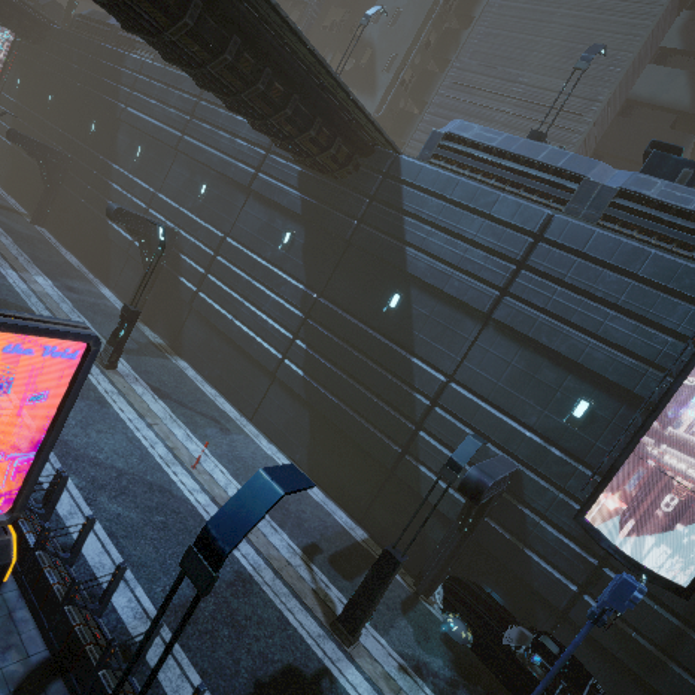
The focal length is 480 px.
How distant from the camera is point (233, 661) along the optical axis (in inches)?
365

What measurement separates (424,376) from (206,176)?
1460 cm

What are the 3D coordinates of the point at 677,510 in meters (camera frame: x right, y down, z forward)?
(8.24, 4.08, 12.93)

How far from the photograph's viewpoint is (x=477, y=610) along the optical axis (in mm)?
12846

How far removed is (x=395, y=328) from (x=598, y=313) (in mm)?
6113

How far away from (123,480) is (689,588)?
14.0 meters

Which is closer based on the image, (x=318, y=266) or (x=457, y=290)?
(x=457, y=290)

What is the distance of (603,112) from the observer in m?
25.7

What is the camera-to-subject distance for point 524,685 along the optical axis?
11589mm

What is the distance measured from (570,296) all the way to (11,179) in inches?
1456

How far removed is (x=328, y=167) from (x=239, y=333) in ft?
25.2

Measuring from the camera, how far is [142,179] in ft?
82.5

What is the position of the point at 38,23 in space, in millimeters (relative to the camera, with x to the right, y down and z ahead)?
(-21521, -22568, 30700)

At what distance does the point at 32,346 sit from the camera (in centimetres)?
1536

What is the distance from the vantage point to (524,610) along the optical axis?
1428 cm

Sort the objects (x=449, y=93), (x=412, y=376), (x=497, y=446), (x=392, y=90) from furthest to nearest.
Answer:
1. (x=392, y=90)
2. (x=449, y=93)
3. (x=412, y=376)
4. (x=497, y=446)

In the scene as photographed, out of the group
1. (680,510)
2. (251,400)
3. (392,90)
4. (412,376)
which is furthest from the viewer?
(392,90)

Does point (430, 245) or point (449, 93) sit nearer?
point (430, 245)

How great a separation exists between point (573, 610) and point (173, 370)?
52.9 ft

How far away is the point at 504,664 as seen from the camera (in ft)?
39.0

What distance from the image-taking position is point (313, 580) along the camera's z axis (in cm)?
1278

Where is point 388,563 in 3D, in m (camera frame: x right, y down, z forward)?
(0.88, 4.84, 11.05)

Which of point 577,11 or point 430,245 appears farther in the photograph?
point 577,11
